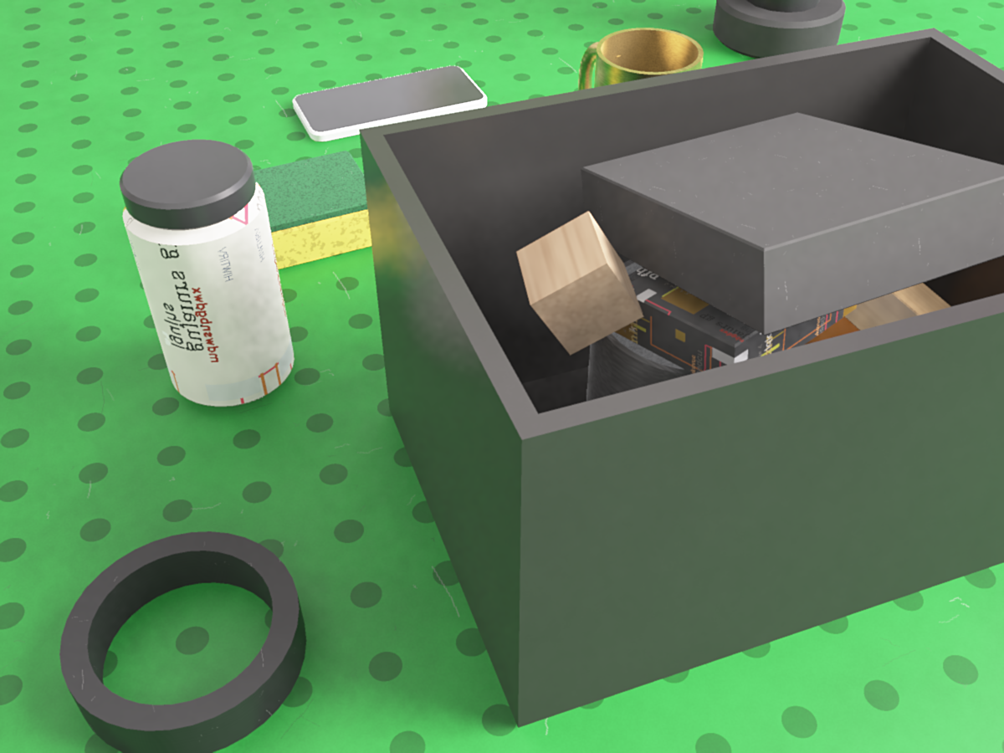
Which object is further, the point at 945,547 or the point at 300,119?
the point at 300,119

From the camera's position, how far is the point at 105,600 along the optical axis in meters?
0.44

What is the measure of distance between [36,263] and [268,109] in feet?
0.78

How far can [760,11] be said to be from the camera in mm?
863

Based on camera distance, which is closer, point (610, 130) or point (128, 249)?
point (610, 130)

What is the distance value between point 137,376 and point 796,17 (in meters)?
0.61

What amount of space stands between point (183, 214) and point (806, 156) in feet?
0.92

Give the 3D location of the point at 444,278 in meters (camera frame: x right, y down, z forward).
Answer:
(-0.020, -0.035, 0.364)

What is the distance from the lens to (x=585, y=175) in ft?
1.50

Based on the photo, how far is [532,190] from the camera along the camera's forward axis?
486 millimetres

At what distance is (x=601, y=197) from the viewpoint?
1.471 feet

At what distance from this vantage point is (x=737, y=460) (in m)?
0.35

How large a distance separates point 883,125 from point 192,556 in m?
0.41

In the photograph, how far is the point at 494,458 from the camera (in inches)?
13.59

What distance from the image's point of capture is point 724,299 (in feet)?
1.25

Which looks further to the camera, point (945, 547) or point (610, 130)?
point (610, 130)

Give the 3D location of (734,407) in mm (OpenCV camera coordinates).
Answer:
(75, 10, 331)
